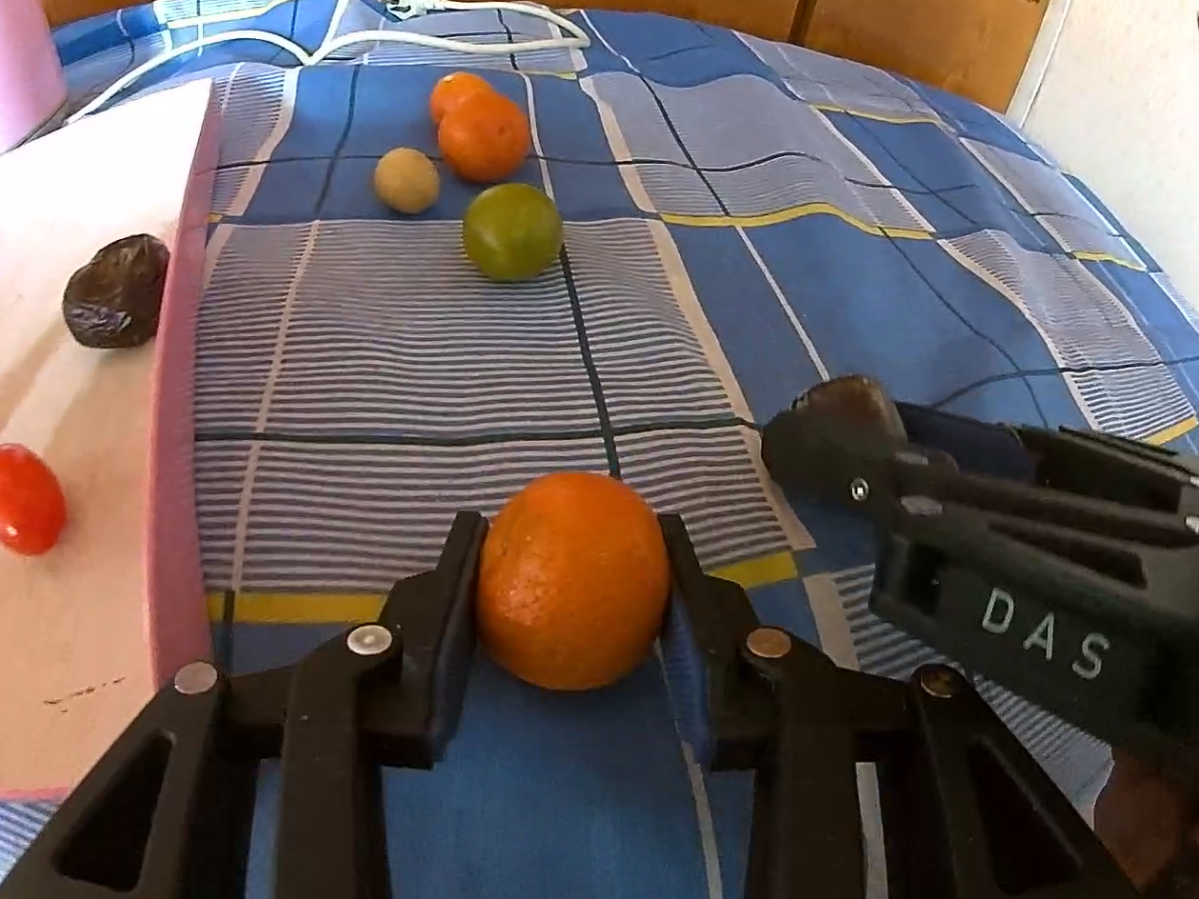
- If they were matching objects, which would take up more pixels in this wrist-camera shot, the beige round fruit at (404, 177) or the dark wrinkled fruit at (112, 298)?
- the dark wrinkled fruit
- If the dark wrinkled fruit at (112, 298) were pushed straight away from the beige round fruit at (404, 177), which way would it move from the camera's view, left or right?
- left
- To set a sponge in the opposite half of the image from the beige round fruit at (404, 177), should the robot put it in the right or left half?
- right
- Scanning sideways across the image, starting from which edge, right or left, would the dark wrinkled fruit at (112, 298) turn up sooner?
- left
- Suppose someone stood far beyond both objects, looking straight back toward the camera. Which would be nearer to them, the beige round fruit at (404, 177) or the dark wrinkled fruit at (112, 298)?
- the beige round fruit
